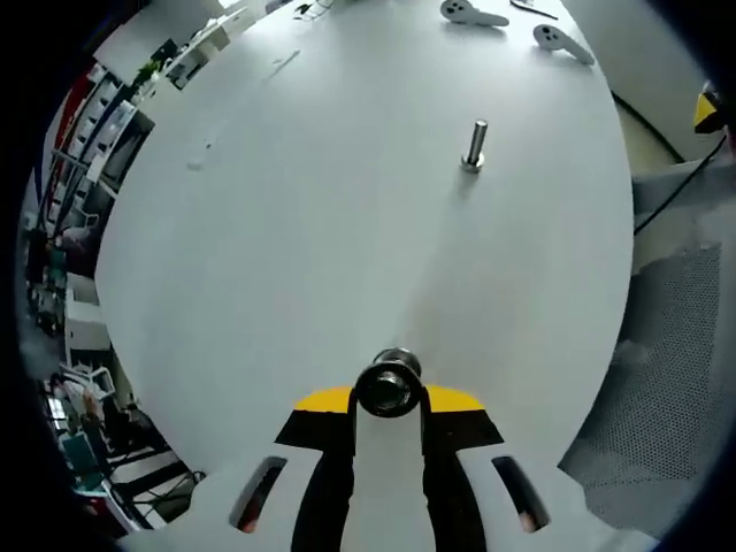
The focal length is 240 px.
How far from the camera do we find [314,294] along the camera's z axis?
0.663ft

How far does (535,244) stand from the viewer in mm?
178

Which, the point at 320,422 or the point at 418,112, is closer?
the point at 320,422

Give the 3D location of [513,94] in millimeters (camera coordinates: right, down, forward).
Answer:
(157, -228, 201)

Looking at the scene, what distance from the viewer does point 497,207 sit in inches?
7.37

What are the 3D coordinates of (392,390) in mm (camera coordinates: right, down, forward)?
(4, 55, 115)

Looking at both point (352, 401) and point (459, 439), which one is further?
point (352, 401)

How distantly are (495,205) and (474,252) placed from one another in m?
0.05

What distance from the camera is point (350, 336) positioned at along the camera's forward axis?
0.19 m

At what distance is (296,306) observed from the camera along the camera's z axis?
0.20 metres

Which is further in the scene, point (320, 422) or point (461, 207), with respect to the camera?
point (461, 207)

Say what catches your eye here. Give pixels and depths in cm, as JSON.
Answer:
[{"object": "threaded stud", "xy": [474, 145], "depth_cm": 16.0}]

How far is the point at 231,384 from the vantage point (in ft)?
0.67

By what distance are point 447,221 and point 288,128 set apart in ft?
0.74

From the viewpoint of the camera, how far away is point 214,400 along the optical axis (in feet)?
0.68

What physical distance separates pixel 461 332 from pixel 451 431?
0.12 m

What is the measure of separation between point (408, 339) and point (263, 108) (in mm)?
368

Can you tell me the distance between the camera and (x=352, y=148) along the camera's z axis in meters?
0.22
